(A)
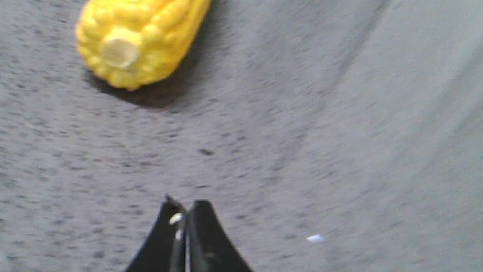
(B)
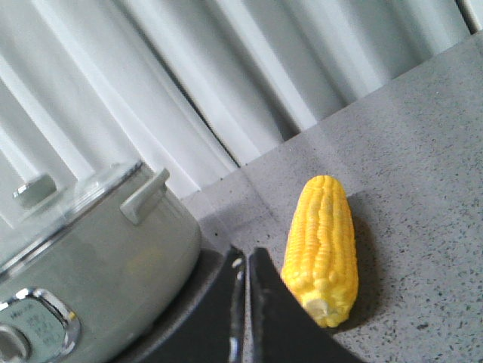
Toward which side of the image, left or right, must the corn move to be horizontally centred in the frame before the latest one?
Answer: right
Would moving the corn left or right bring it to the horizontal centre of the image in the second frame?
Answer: left
